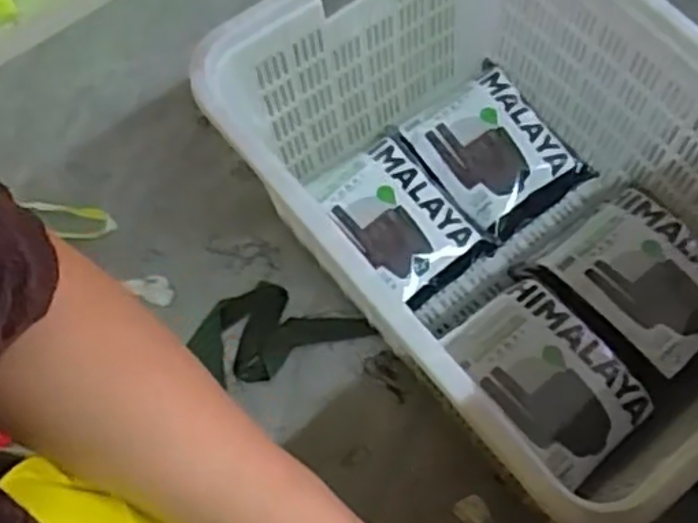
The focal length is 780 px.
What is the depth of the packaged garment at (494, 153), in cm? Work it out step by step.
Edge pixels: (451, 96), (544, 212)
Physical size: about 25.6 cm
Size in the image = sqrt((544 - 451)^2 + (212 - 96)^2) = 149 px
Distance from the camera = focal length * physical size / size in the image = 780 * 25.6 / 149 = 134.0 cm
